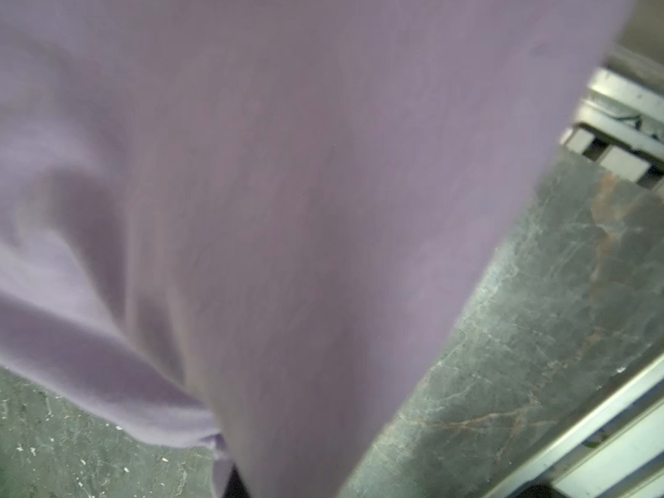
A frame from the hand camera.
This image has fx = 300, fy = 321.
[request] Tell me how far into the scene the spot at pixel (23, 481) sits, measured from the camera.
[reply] About 31.1 cm.
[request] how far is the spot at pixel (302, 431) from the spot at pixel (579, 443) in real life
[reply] About 20.9 cm.
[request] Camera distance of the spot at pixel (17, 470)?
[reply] About 30.8 cm.
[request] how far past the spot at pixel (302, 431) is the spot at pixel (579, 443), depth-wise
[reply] About 12.4 cm.
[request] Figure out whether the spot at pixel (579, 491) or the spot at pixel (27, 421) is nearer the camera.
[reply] The spot at pixel (579, 491).
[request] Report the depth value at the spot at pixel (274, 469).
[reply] About 6.9 cm.
